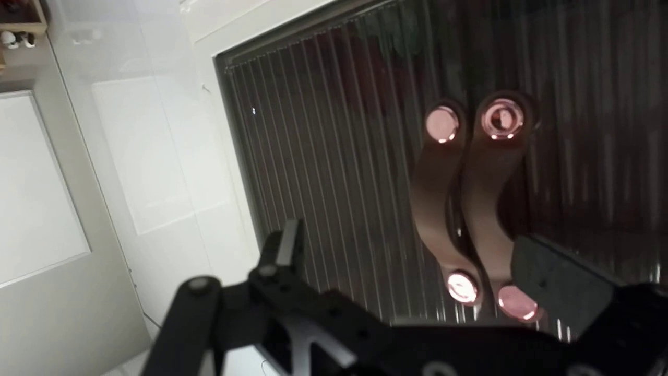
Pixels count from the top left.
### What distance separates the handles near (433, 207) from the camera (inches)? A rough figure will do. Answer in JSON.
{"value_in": 7}

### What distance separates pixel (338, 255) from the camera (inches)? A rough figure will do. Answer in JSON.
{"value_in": 10}

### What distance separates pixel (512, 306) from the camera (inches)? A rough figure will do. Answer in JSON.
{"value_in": 7}

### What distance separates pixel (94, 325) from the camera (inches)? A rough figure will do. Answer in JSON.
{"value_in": 84}

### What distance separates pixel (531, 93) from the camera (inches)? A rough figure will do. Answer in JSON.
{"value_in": 6}

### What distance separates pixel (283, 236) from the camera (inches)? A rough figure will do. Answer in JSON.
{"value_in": 6}

